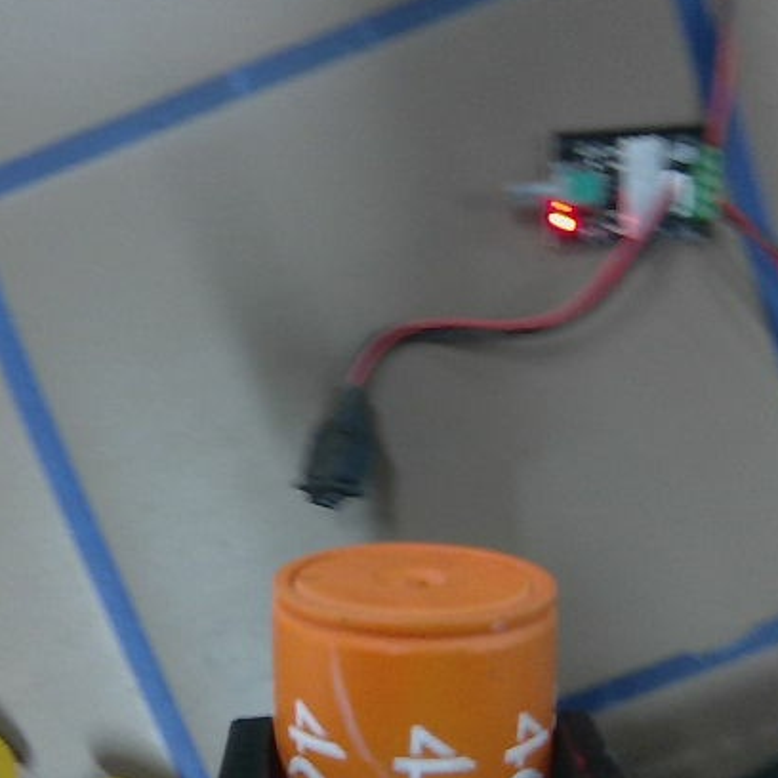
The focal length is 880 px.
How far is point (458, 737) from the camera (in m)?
0.122
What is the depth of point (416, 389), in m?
0.278
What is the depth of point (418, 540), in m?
0.284
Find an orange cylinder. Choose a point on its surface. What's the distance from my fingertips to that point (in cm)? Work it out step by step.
Where the fingertips would meet: pixel (407, 765), depth ≈ 16.0 cm
Orange cylinder: pixel (412, 645), depth ≈ 12.1 cm
Ahead = object depth − fingertip depth = 12.1 − 16.0 = -3.9 cm
Right of the fingertips ≈ -0.2 cm
Down from the fingertips ≈ -3.1 cm
Straight-line distance = √(ahead² + right² + down²) = √((-3.9)² + (-0.2)² + (-3.1)²) = 5.0 cm
